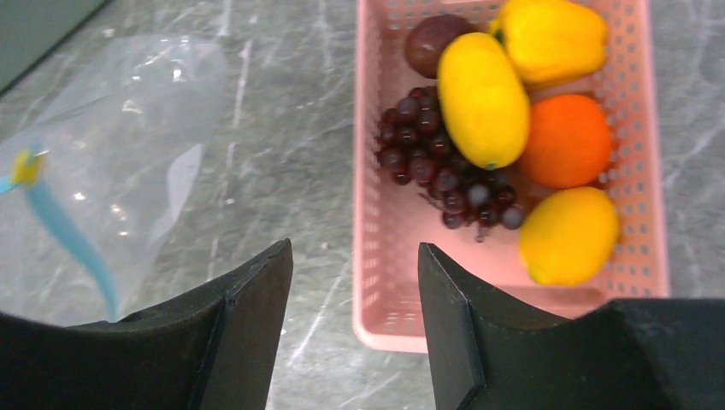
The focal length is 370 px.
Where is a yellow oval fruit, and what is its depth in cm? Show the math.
Location: (481, 93)
Endpoints: (443, 114), (523, 87)
Span in pixels = √((523 − 443)² + (114 − 87)²) = 84 px
Real span ≈ 6.0 cm
Distance from the camera = focal length × real span ÷ span in pixels = 370 × 6.0 ÷ 84 = 26.4 cm
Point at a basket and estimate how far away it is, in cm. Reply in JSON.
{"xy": [396, 219], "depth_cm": 35.4}
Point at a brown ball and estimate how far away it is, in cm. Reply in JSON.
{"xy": [439, 29], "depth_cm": 31.5}
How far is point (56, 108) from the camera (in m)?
0.431
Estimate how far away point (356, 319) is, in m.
0.267
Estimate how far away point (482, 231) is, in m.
0.338
